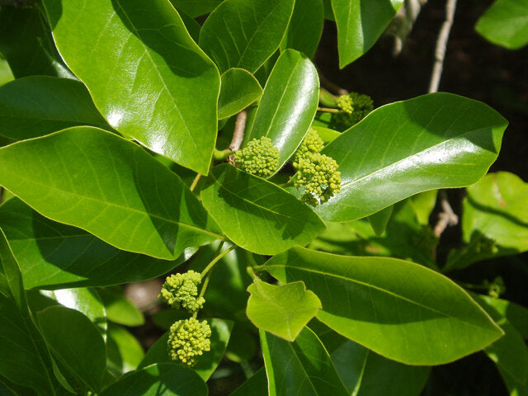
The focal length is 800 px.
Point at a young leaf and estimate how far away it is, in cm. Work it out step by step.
Location: (390, 306)
Edges: (268, 261), (491, 342)
Span in the image = √((491 − 268)² + (342 − 261)²) = 237 px
Physical span ≈ 9.8 cm
Depth = focal length × physical span ÷ span in the image = 800 × 9.8 ÷ 237 = 33.1 cm
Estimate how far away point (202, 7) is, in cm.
39.7
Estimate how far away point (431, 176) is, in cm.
36.9
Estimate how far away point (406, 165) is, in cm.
37.6
